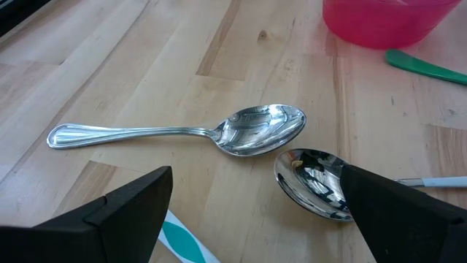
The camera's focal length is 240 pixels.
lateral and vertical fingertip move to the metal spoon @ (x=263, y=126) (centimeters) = 0.8 right, then 0.8 up
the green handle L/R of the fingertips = right
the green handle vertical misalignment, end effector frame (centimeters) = 4.6 up
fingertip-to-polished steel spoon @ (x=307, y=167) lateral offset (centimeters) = 3.1 right
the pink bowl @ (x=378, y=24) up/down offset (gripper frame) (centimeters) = 7.4 up
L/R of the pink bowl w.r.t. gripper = right
